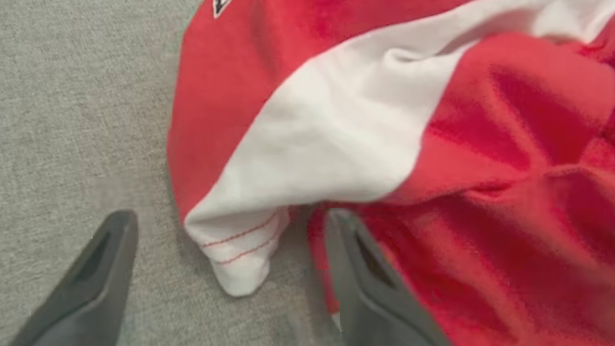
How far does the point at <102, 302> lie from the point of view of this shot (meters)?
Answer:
Looks like 0.07 m.
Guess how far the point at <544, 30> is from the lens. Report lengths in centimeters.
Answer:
Looks like 15 cm.
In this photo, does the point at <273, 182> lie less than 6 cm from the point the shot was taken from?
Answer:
no
